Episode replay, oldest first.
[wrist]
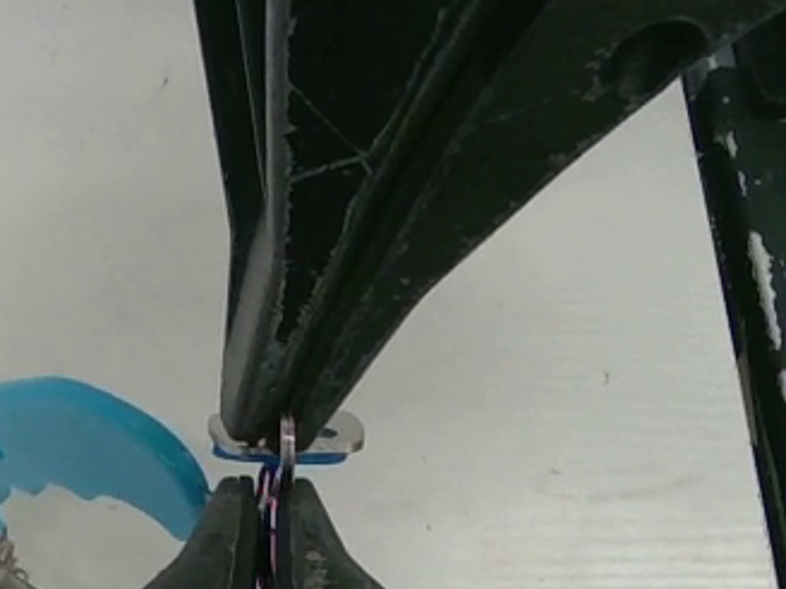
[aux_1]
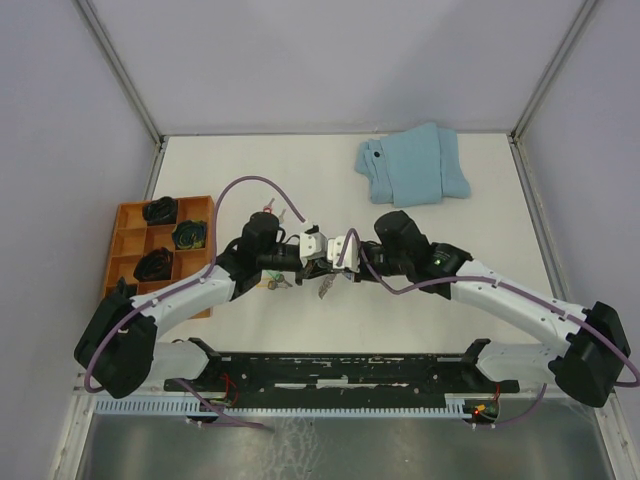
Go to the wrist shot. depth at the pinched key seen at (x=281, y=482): 13.6 cm
